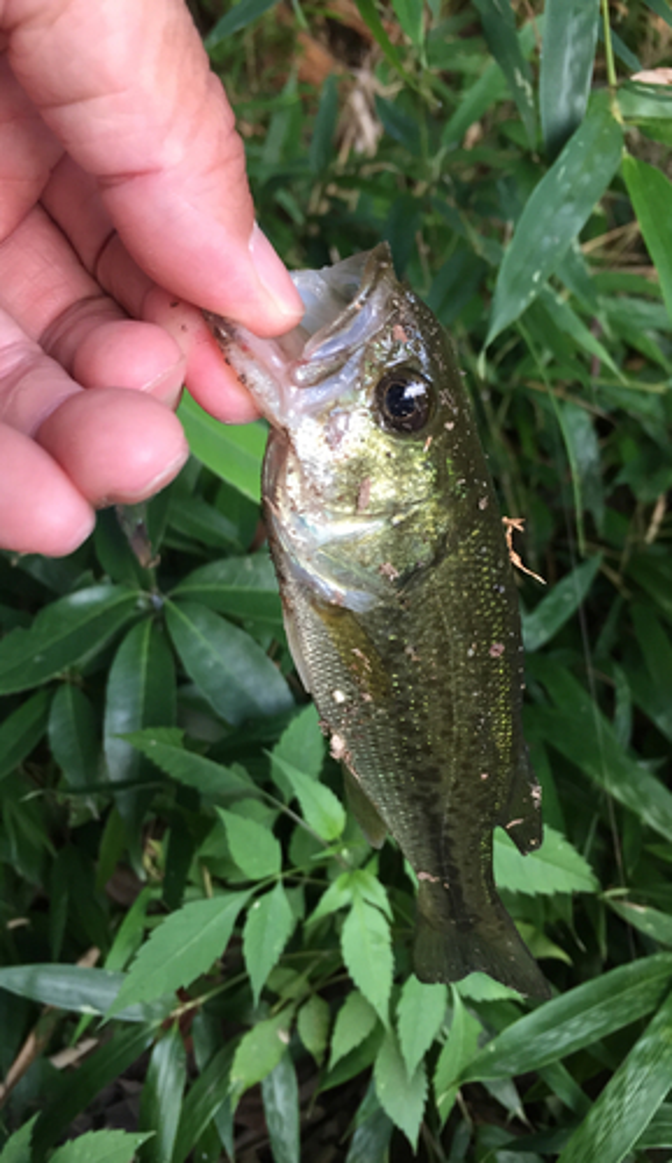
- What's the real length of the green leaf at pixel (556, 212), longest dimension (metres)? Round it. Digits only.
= 0.07
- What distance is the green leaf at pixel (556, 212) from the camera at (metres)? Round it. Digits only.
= 0.24
